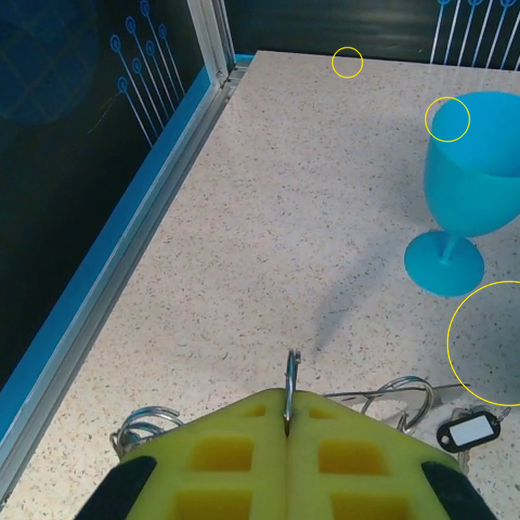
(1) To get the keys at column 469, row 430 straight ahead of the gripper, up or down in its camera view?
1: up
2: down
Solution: 2
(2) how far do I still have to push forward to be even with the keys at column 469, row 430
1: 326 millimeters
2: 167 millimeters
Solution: 2
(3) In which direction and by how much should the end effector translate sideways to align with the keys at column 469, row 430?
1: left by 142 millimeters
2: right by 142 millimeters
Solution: 2
